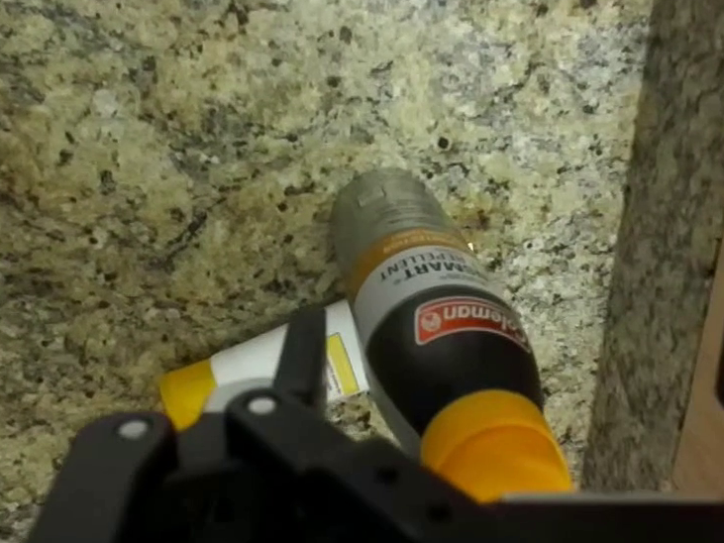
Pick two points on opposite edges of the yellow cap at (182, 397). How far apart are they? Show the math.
True size ≈ 2.4 cm
Endpoints: (164, 404), (215, 387)
Size in the image = sqrt((215 - 164)^2 + (404 - 387)^2) = 54 px
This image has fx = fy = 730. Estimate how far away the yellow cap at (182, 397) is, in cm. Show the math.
Depth = focal length * true size / size in the image = 730 * 2.4 / 54 = 32.4 cm
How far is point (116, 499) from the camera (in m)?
0.092
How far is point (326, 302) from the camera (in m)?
0.356
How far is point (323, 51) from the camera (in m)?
0.309
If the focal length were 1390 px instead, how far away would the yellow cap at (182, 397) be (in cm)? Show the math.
Depth = focal length * true size / size in the image = 1390 * 2.4 / 54 = 61.8 cm
